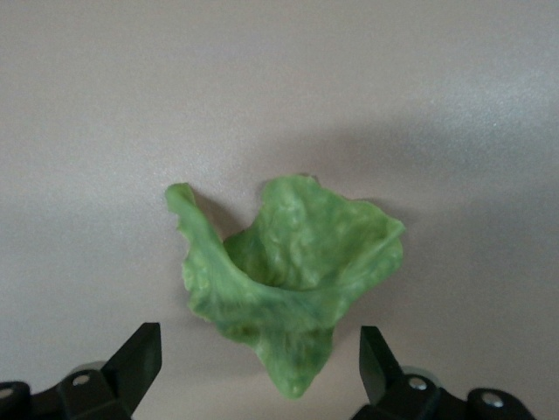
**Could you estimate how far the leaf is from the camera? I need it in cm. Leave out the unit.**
17

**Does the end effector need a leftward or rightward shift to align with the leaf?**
right

